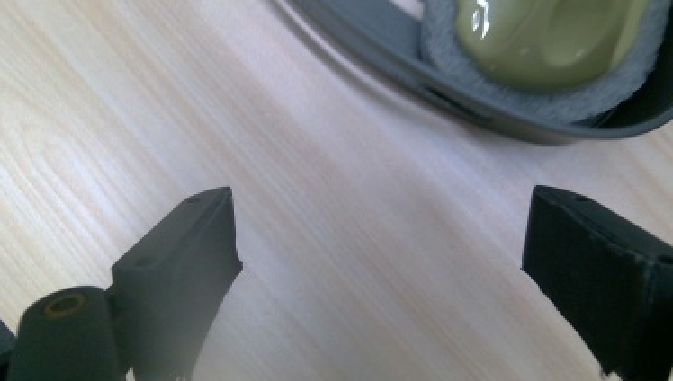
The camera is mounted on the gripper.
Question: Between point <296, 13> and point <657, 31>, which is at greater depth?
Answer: point <296, 13>

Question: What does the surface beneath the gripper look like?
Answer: Light wood grain

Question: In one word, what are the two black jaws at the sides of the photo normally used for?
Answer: Gripping

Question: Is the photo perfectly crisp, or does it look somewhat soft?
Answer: The photo looks somewhat soft, without crisp fine detail.

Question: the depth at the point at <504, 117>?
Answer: 0.127m

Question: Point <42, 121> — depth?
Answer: 0.179m

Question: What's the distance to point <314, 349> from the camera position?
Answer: 0.174m

